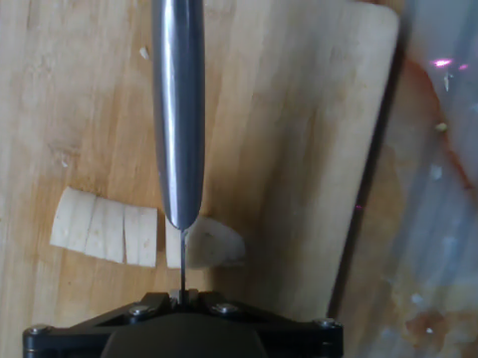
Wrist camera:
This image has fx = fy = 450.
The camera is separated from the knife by 14.3 cm.
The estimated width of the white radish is 1.9 cm.
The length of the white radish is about 3.6 cm.
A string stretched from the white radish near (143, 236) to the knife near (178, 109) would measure 14.8 cm.
